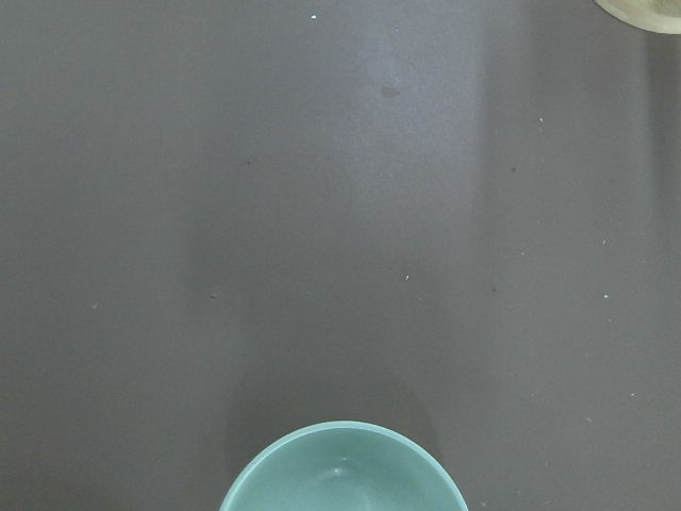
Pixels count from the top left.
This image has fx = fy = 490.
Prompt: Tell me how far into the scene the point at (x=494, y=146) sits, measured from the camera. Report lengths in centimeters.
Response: Maybe 34.9 centimeters.

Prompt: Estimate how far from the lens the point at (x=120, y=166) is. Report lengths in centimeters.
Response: Somewhere near 34.0 centimeters.

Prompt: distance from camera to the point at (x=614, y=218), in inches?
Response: It's roughly 13.4 inches from the lens.

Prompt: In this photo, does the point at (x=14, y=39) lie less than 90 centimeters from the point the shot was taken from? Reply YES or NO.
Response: YES

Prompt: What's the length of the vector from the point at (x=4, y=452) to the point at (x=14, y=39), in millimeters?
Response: 286 millimeters or so.

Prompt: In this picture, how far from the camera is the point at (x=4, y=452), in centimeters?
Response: 30.3 centimeters.

